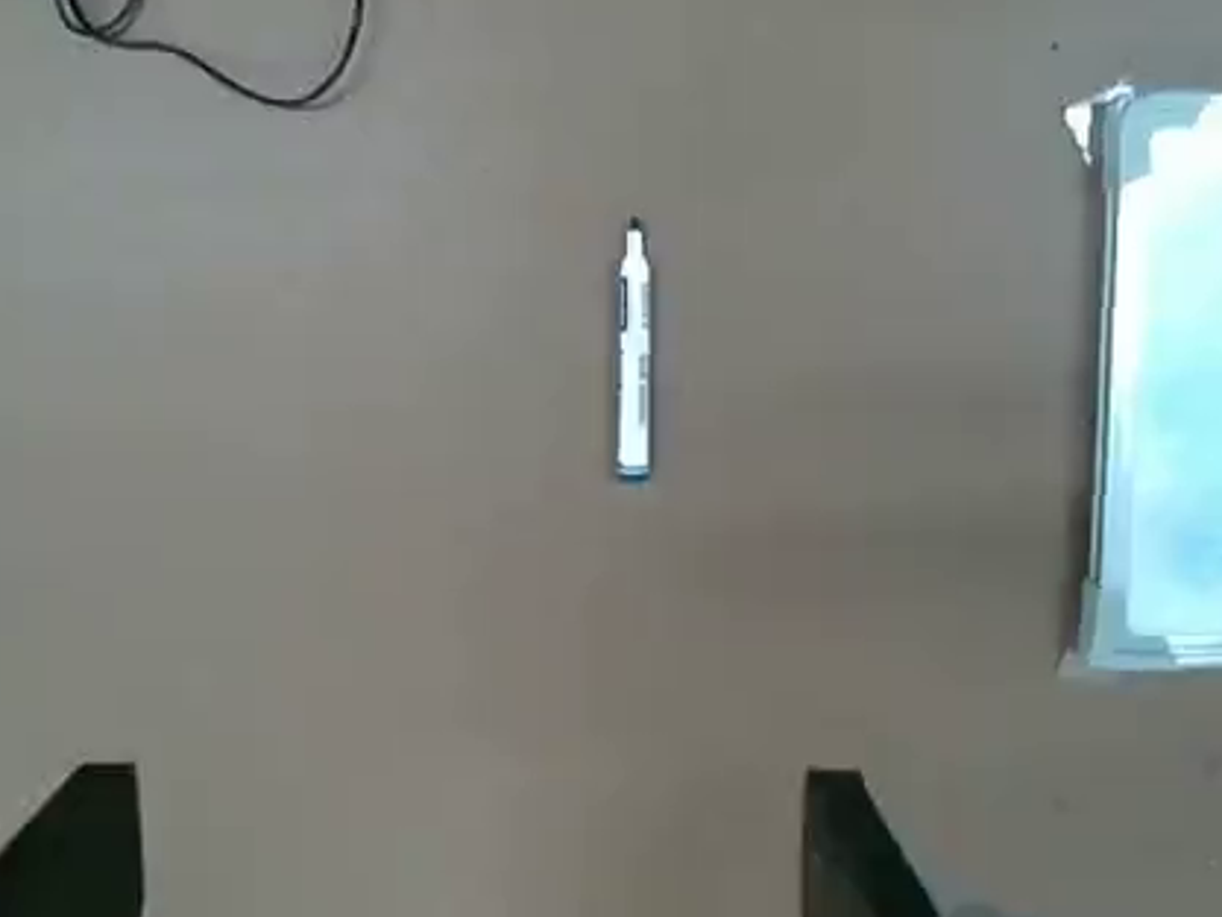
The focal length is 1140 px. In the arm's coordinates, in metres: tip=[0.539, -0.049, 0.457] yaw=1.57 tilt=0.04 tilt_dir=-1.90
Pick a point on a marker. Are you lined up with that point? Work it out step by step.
Marker: at (631, 353)
Where the gripper would land: (569, 416)
Error right in the image ≈ 0.032 m
Error up in the image ≈ 0.034 m
Image right, in the arm's axes = (cos(yaw), sin(yaw)) = (cos(1.57), sin(1.57)) = (0.001, 1.000)
Image up, in the arm's axes = (-sin(yaw), cos(yaw)) = (-1.000, 0.001)
Move = error right × image right + error up × image up = 0.032 × (0.001, 1.000) + 0.034 × (-1.000, 0.001) = (-0.034, 0.032) m
Target = tip + move = (0.539, -0.049) + (-0.034, 0.032) = (0.505, -0.017) m
Distance to move = √((-0.034)² + 0.032²) = 0.047 m
Lined up (within 0.02 m)? 0.047 ≥ 0.02, so no
